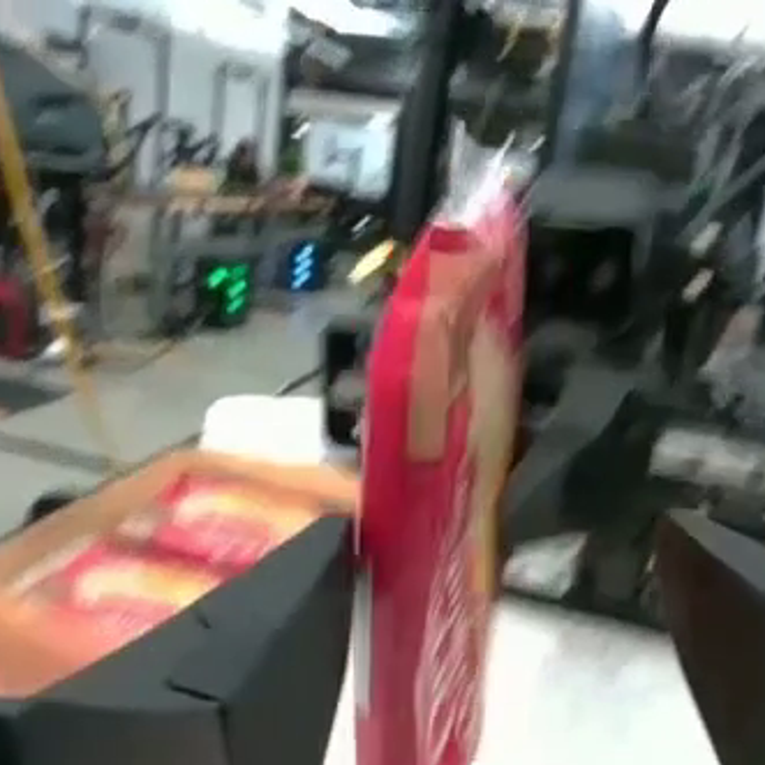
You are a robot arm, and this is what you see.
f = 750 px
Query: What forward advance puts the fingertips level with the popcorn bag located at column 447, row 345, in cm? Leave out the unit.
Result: 1.0
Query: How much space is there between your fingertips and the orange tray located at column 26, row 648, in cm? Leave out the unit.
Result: 36.3
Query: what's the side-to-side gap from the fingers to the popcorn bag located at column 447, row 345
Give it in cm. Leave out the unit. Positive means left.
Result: 0.9
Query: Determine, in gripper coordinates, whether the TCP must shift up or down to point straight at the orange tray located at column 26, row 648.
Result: down
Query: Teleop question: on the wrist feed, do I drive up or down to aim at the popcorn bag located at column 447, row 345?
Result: up
